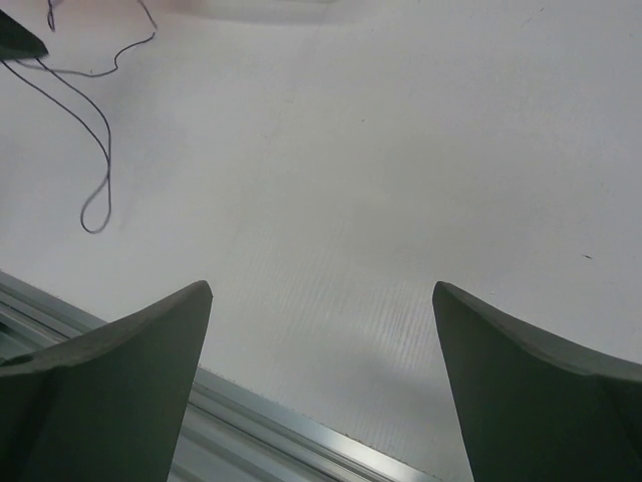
Depth to the spot at (36, 27), please. (Unit: metres)
=> 0.574
From the spot at (36, 27), how far is the spot at (144, 344)? (Unit: metres)
=> 0.702
The spot at (89, 317) to the spot at (377, 284), how far? (Unit: metres)
=> 0.300
How far does the camera sit from the spot at (490, 160)? (Unit: metres)
=> 0.317
